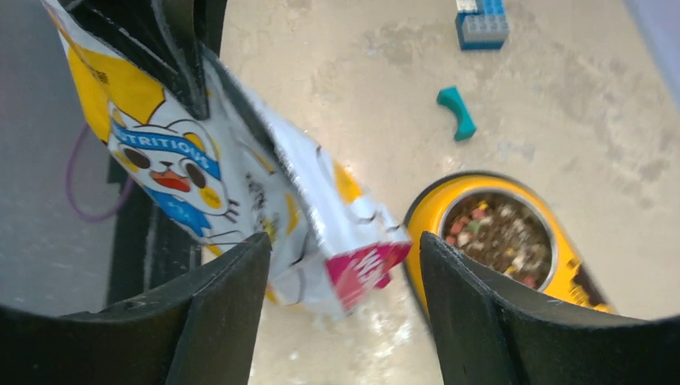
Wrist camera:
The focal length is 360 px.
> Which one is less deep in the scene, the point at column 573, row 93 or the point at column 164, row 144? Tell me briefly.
The point at column 164, row 144 is nearer.
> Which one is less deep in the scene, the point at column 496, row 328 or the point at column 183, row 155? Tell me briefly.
The point at column 496, row 328 is nearer.
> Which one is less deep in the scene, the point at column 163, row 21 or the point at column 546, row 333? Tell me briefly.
The point at column 546, row 333 is nearer.
